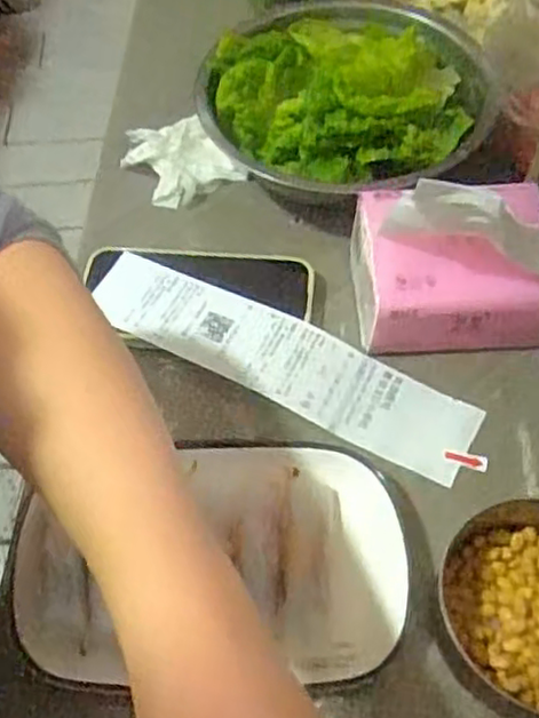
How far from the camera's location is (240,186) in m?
0.554

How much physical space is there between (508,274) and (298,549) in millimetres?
195

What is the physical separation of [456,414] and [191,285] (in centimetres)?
17.9

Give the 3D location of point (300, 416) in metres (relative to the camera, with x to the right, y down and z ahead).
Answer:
(0.017, 0.033, 0.449)

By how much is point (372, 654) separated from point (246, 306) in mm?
212

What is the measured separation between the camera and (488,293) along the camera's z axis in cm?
44.4

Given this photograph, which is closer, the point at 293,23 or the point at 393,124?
the point at 393,124

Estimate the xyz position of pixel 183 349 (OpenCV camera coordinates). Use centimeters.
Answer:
(-5.3, -0.6, 46.8)

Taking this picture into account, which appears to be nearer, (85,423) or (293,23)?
(85,423)

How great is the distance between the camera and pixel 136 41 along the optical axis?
2.896ft

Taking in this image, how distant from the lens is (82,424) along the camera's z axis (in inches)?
11.09

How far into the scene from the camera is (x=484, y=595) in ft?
1.301

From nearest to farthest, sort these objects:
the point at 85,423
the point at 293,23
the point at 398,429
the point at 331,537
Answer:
the point at 85,423 < the point at 331,537 < the point at 398,429 < the point at 293,23

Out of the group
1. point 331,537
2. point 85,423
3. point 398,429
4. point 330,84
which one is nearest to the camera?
point 85,423

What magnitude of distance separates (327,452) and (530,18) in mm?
383

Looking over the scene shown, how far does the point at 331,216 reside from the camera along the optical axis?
52.6 cm

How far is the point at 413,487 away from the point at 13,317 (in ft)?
0.811

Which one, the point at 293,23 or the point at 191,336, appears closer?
the point at 191,336

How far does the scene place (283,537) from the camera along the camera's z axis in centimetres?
39.9

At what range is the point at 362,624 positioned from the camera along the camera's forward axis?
388 millimetres

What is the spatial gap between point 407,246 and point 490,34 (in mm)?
266

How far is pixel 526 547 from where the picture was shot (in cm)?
40.3

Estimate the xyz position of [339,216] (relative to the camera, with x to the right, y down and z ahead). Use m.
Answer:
(0.046, -0.095, 0.522)
